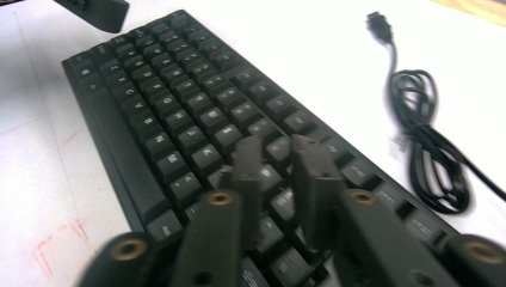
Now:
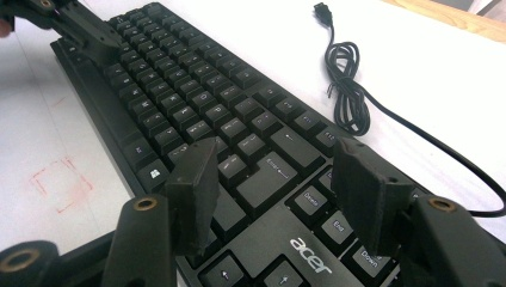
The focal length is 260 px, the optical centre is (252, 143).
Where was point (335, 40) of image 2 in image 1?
[400, 64]
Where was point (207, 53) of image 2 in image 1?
[245, 84]
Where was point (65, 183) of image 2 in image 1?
[75, 260]
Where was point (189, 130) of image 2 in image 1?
hidden
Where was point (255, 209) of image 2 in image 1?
out of view
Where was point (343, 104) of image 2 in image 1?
[420, 159]
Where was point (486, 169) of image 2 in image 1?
out of view
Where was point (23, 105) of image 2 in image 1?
[30, 142]
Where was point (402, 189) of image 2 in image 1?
on the gripper
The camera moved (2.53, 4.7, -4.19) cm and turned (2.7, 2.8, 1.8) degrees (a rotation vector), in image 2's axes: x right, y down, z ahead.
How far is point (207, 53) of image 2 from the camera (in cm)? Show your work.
Same point in image 1: (245, 84)
Lens distortion: small
Corrected for the turn = (245, 84) rotated by (-2.7, -2.8, -1.8) degrees = (231, 97)
Parallax in y = 97 − 53 = 44 px
Pixels from centre = 97 − 143 = -46 px
Depth = (focal length × move down − pixels from centre × move ahead) / parallax = (260 × 4.7 − (-46) × (-4.19)) / 44 = (1222 − 192.74) / 44 = 1029.26 / 44 = 23.4 cm
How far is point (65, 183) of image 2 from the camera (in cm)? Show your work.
Same point in image 1: (75, 260)
Lens distortion: small
Corrected for the turn = (75, 260) rotated by (-2.7, -2.8, -1.8) degrees = (55, 286)
Parallax in y = 286 − 183 = 103 px
Pixels from centre = 286 − 143 = 143 px
Depth = (focal length × move down − pixels from centre × move ahead) / parallax = (260 × 4.7 − 143 × (-4.19)) / 103 = (1222 − (-599.17)) / 103 = 1821.17 / 103 = 17.7 cm
